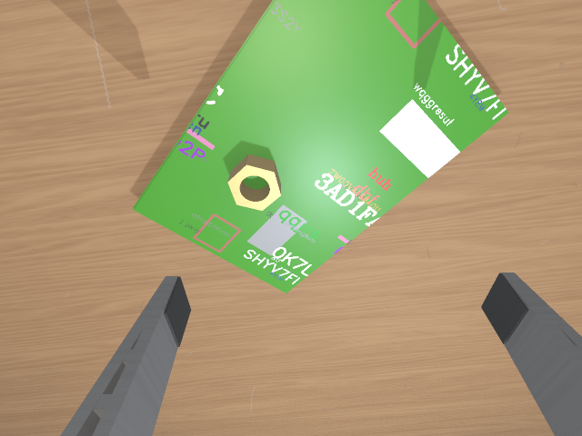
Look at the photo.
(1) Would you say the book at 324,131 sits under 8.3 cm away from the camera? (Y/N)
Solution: N
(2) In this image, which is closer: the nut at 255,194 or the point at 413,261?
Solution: The nut at 255,194 is closer.
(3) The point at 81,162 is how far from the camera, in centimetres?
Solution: 18.5 cm, roughly.
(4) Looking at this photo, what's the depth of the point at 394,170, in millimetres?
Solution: It's 180 mm away.
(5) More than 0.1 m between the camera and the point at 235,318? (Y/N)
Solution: Y
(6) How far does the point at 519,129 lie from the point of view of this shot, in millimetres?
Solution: Somewhere near 181 mm.
